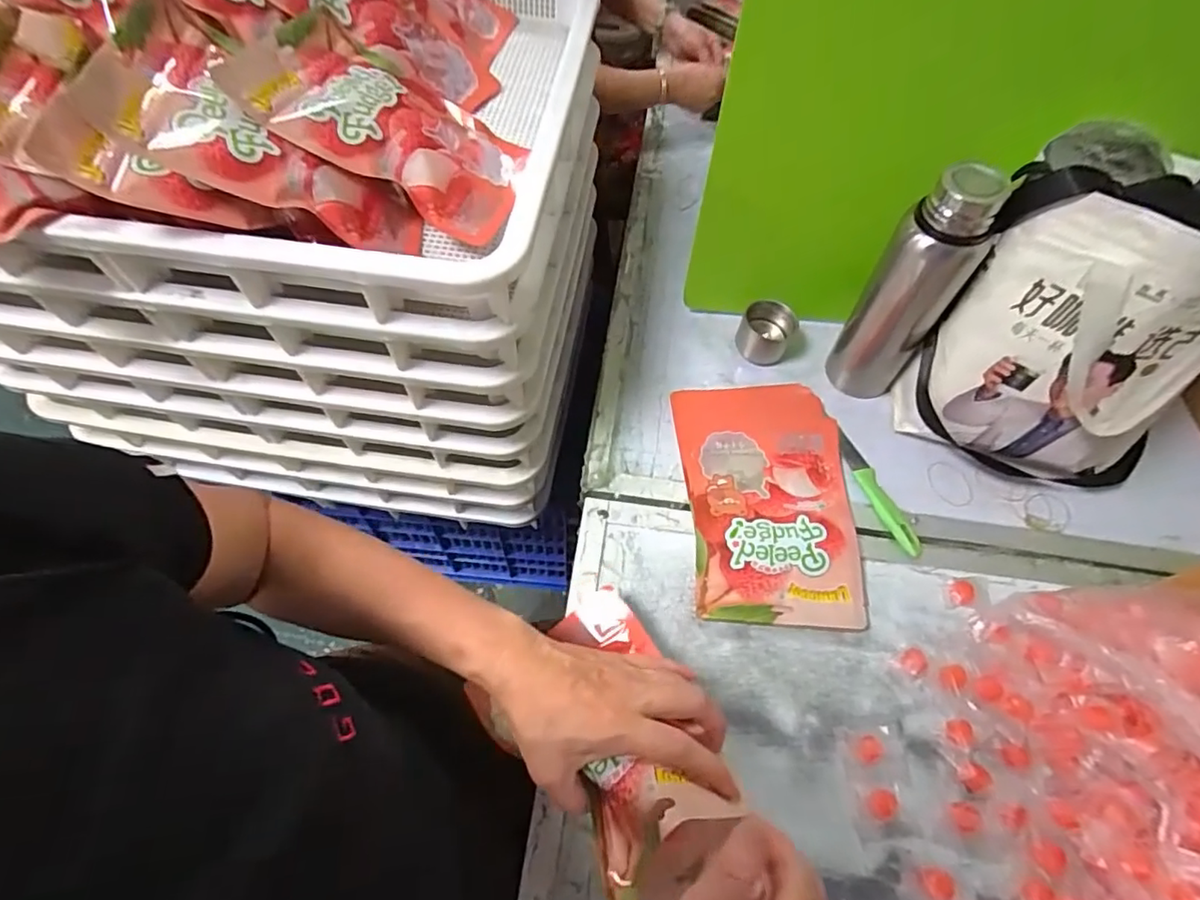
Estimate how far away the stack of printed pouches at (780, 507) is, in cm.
60.3
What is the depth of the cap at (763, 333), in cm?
69.5
